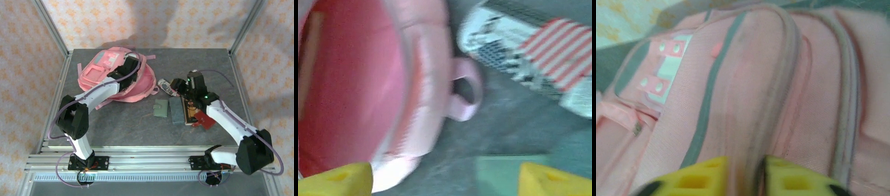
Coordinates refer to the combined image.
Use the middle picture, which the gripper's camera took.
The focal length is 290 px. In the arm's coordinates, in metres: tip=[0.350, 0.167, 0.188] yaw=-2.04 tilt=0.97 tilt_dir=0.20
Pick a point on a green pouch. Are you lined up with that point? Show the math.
Green pouch: pixel (501, 192)
Going straight down, the gripper lands at: (583, 158)
Gap right in the image ≈ -0.076 m
Gap up in the image ≈ -0.032 m
Image right, in the arm's axes = (cos(yaw), sin(yaw)) = (cos(-2.04), sin(-2.04)) = (-0.452, -0.892)
Image up, in the arm's axes = (-sin(yaw), cos(yaw)) = (0.892, -0.452)
Move = gap right · image right + gap up · image up = -0.076 · (-0.452, -0.892) + (-0.032) · (0.892, -0.452) = (0.006, 0.082) m
New position = tip + move = (0.350, 0.167) + (0.006, 0.082) = (0.356, 0.249) m
Distance to move = √(0.006² + 0.082²) = 0.082 m
Lined up (within 0.02 m)? 0.082 ≥ 0.02, so no
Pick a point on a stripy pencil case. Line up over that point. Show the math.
Stripy pencil case: pixel (553, 67)
Going straight down, the gripper lands at: (583, 158)
Gap right in the image ≈ -0.012 m
Gap up in the image ≈ 0.063 m
Image right, in the arm's axes = (cos(yaw), sin(yaw)) = (cos(-2.04), sin(-2.04)) = (-0.452, -0.892)
Image up, in the arm's axes = (-sin(yaw), cos(yaw)) = (0.892, -0.452)
Move = gap right · image right + gap up · image up = -0.012 · (-0.452, -0.892) + 0.063 · (0.892, -0.452) = (0.062, -0.018) m
New position = tip + move = (0.350, 0.167) + (0.062, -0.018) = (0.412, 0.149) m
Distance to move = √(0.062² + (-0.018)²) = 0.065 m
Lined up already (within 0.02 m)? 0.065 ≥ 0.02, so no
